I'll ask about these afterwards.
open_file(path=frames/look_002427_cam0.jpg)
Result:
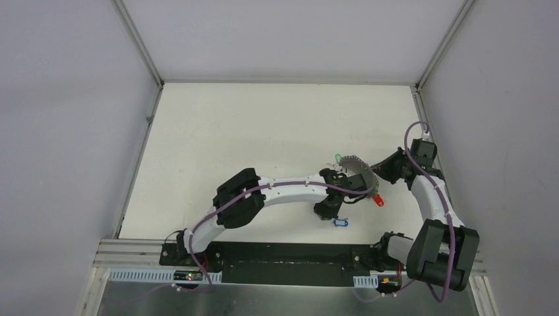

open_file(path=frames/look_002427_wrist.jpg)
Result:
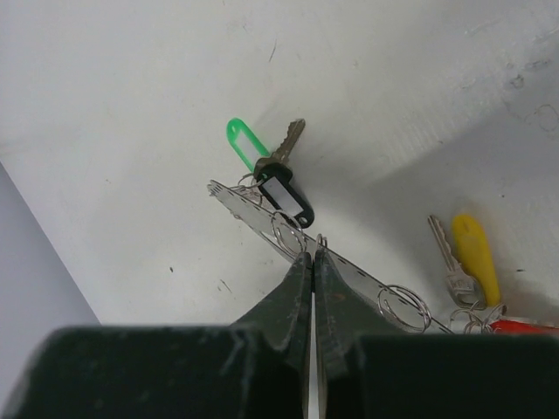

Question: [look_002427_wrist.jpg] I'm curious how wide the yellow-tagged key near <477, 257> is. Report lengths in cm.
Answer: It measures about 1.5 centimeters.

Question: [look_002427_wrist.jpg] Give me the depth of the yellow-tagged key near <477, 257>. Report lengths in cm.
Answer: Approximately 18.2 centimeters.

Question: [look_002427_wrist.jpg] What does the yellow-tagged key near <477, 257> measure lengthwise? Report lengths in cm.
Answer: Best guess, 4.9 centimeters.

